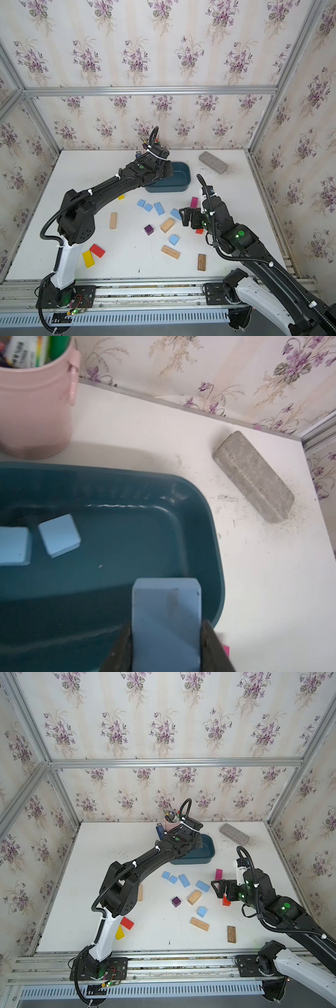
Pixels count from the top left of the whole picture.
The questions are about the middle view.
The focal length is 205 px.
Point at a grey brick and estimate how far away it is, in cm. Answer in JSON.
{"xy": [253, 476], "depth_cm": 34.2}
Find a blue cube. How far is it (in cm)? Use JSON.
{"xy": [5, 546], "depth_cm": 18.1}
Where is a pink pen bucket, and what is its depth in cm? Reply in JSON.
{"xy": [21, 405], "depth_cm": 17.3}
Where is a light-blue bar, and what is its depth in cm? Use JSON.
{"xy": [165, 603], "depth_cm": 8.0}
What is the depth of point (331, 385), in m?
0.410
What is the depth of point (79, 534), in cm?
23.5
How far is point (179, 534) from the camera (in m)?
0.285
